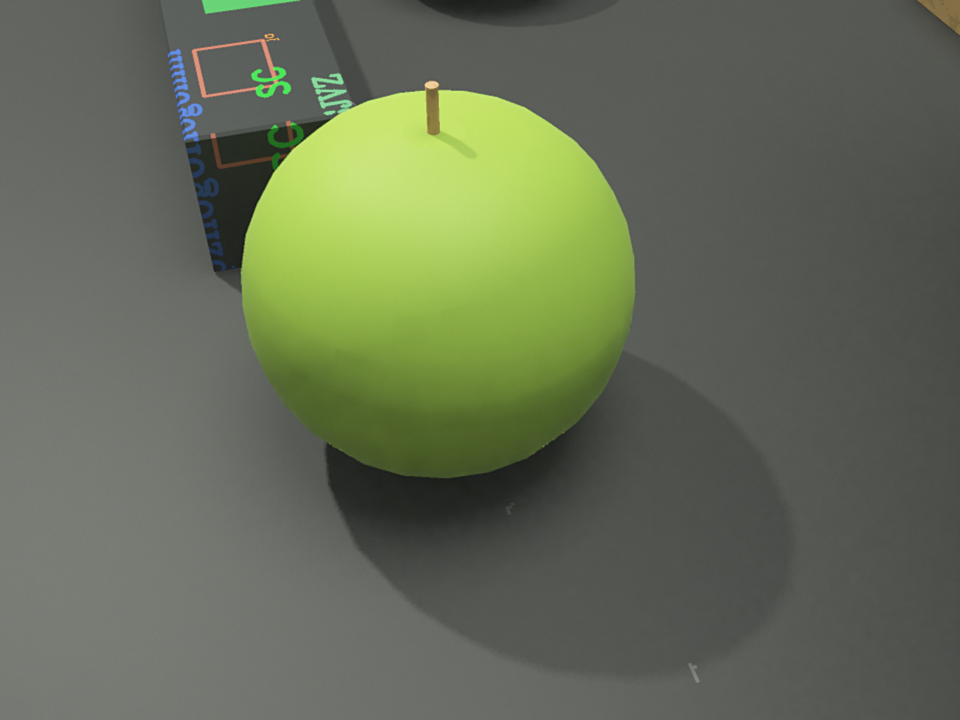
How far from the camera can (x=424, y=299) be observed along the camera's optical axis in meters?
0.200

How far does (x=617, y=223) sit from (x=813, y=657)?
0.310ft

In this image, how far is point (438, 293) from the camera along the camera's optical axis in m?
0.200

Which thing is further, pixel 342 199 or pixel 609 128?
pixel 609 128

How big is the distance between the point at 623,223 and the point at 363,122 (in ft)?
0.185

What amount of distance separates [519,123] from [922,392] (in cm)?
12.4

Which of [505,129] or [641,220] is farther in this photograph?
[641,220]

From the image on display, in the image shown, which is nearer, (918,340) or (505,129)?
(505,129)

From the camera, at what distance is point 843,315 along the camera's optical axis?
0.291 m

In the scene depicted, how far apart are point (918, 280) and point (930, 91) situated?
9.9 cm

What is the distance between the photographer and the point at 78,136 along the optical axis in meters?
0.351

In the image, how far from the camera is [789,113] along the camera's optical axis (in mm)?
358

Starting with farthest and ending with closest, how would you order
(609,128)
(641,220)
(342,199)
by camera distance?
(609,128), (641,220), (342,199)

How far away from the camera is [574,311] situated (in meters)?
0.210

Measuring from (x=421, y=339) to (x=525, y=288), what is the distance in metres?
0.021

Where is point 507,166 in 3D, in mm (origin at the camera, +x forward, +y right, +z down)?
(210, 5, -36)

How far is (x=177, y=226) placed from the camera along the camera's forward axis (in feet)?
1.044

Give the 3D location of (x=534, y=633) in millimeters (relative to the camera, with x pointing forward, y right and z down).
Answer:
(225, 11, 55)

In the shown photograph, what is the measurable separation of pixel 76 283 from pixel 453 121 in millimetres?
136

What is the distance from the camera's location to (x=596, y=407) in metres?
0.268

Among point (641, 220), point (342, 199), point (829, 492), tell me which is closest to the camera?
point (342, 199)

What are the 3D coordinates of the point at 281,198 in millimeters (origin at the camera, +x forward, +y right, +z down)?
(218, -39, -31)

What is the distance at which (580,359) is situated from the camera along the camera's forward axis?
0.707ft
